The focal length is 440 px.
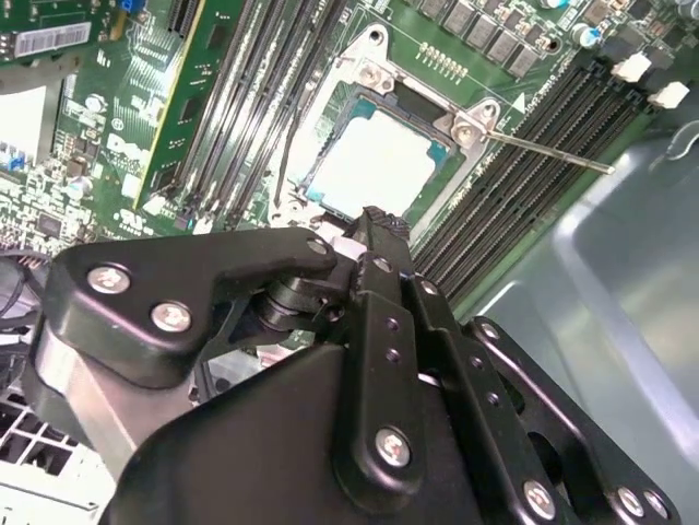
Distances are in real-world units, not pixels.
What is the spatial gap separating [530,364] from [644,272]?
0.274 ft

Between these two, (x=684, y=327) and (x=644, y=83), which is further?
(x=644, y=83)

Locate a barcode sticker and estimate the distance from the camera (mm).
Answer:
(49,41), 130 mm

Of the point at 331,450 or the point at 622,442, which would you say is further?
the point at 622,442

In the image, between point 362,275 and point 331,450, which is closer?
point 331,450

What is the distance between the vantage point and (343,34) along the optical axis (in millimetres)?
168

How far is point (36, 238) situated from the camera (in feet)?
0.759

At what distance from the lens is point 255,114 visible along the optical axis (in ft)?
0.611

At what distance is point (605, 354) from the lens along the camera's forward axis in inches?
6.21

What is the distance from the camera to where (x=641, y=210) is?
0.573ft

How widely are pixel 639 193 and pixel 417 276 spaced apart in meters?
0.115

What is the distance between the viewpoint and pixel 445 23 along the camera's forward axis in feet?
0.531

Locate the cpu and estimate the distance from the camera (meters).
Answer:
[377, 164], 0.191 meters

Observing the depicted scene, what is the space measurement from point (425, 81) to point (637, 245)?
0.107 m

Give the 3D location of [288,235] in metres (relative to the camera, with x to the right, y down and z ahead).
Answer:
(-0.015, -0.006, 0.111)

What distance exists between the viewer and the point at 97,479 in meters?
0.222

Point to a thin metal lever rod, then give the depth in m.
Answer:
(546, 149), 0.189 m

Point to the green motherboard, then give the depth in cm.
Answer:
[132, 131], 19.5 cm

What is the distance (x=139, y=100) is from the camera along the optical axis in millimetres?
187

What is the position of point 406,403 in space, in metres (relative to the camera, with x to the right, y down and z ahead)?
(0.010, 0.024, 0.072)

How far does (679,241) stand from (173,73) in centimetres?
20.7
